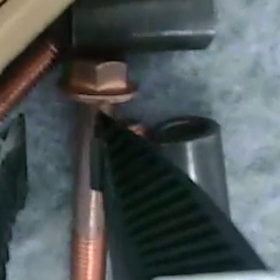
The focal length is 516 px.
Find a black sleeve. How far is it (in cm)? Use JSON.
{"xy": [142, 16], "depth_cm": 12.3}
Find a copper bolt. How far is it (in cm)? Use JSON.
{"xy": [85, 224], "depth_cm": 14.0}
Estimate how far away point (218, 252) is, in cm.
8.2
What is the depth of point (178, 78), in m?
0.142
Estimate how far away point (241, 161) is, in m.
0.146
